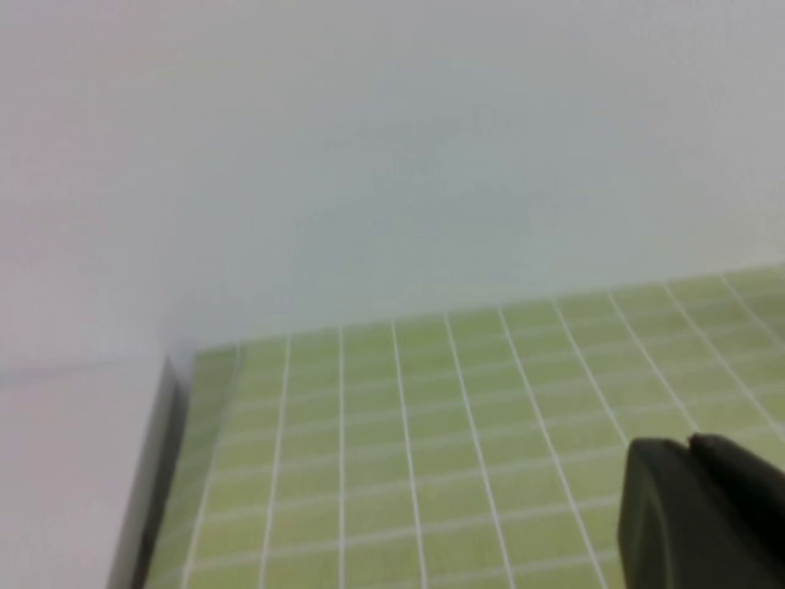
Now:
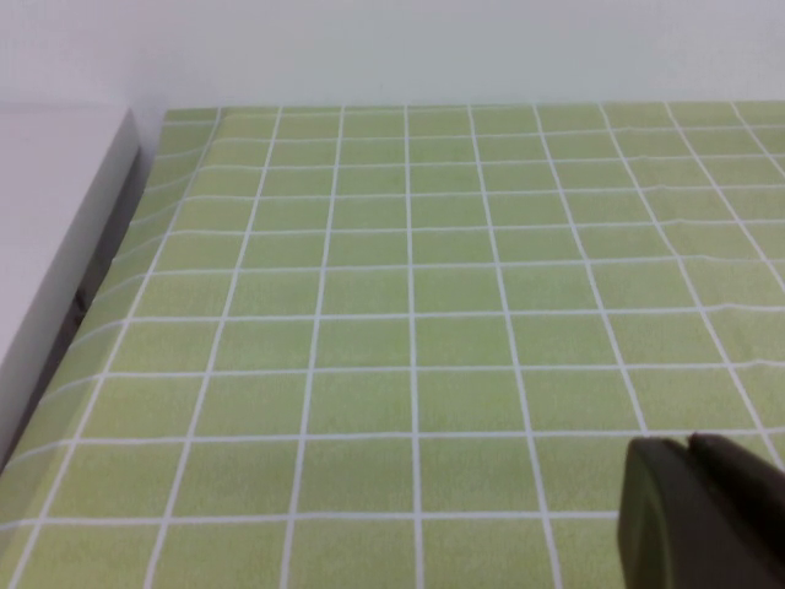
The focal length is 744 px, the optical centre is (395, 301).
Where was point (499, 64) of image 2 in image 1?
[465, 276]
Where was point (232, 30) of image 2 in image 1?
[243, 283]
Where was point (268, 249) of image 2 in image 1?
[293, 480]
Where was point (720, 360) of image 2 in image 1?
hidden
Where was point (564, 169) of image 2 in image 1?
[530, 365]
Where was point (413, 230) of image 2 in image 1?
[411, 443]
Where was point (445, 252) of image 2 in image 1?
[439, 462]
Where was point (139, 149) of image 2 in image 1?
[175, 384]
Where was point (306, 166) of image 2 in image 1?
[316, 390]
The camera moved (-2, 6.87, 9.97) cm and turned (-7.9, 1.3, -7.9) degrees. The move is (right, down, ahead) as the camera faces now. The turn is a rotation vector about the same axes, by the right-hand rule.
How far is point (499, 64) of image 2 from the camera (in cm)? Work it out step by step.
In image 1: (465, 276)
Lens distortion: small
With the camera's turn undone = (465, 276) rotated by (7.9, -1.3, 7.9) degrees = (459, 182)
Parallax in y = 182 − 64 = 118 px
Pixels from centre = 182 − 301 = -119 px
Depth = (focal length × move down − pixels from centre × move ahead) ÷ parallax = (744 × 6.87 − (-119) × 9.97) ÷ 118 = (5111.28 − (-1186.43)) ÷ 118 = 6297.71 ÷ 118 = 53.4 cm
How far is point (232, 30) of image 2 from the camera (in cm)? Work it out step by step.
In image 1: (243, 283)
Lens distortion: small
With the camera's turn undone = (243, 283) rotated by (7.9, -1.3, 7.9) degrees = (234, 157)
Parallax in y = 157 − 30 = 127 px
Pixels from centre = 157 − 301 = -144 px
Depth = (focal length × move down − pixels from centre × move ahead) ÷ parallax = (744 × 6.87 − (-144) × 9.97) ÷ 127 = (5111.28 − (-1435.68)) ÷ 127 = 6546.96 ÷ 127 = 51.6 cm
